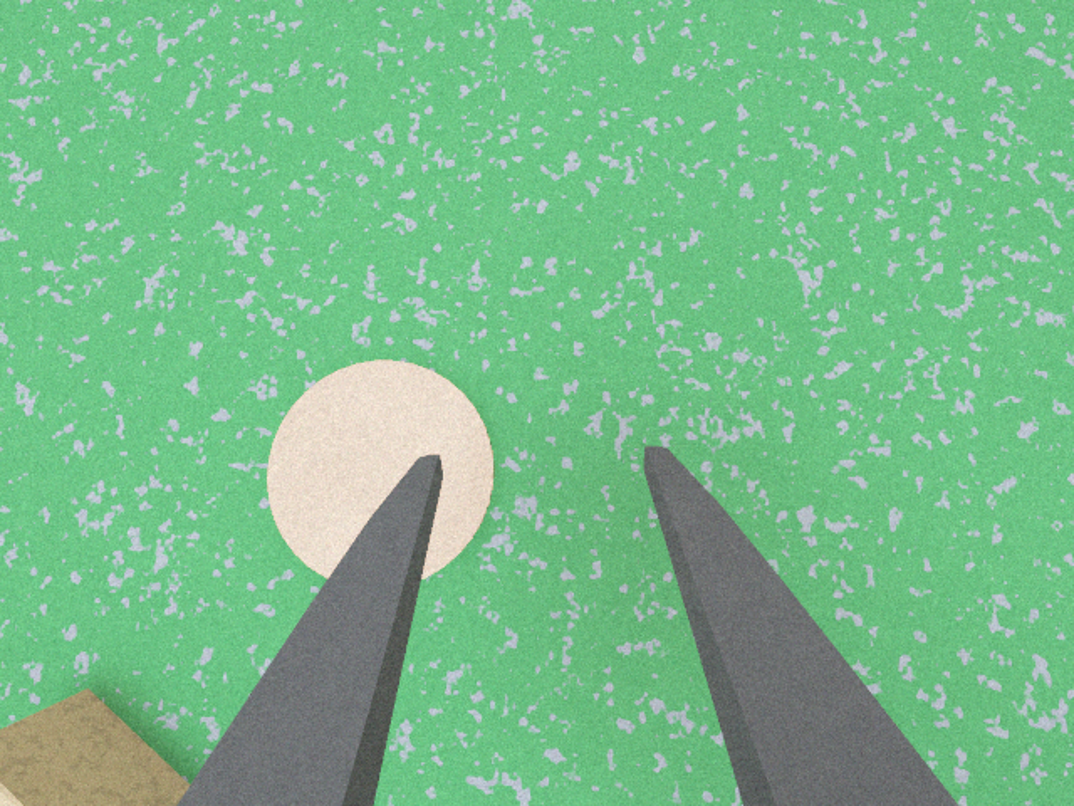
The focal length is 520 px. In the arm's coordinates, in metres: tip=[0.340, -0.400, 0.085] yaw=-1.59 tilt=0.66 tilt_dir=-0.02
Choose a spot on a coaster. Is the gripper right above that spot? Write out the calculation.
Coaster: at (370, 452)
Going straight down, the gripper lands at: (543, 467)
Offset right in the image ≈ -0.070 m
Offset up in the image ≈ 0.009 m
Image right, in the arm's axes = (cos(yaw), sin(yaw)) = (cos(-1.59), sin(-1.59)) = (-0.019, -1.000)
Image up, in the arm's axes = (-sin(yaw), cos(yaw)) = (1.000, -0.019)
Move = offset right × image right + offset up × image up = -0.070 × (-0.019, -1.000) + 0.009 × (1.000, -0.019) = (0.010, 0.070) m
Goal = tip + move = (0.340, -0.400) + (0.010, 0.070) = (0.350, -0.330) m
Distance to move = √(0.010² + 0.070²) = 0.071 m
Lined up (within 0.02 m)? 0.071 ≥ 0.02, so no
